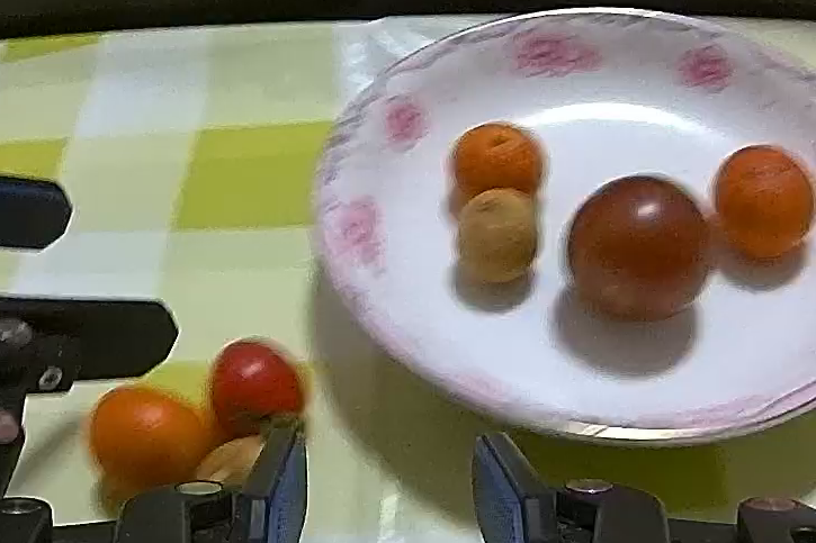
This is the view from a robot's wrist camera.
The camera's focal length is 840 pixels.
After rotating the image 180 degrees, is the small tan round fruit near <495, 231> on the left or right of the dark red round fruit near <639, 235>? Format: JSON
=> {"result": "right"}
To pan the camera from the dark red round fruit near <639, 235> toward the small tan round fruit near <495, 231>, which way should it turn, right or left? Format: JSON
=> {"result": "left"}
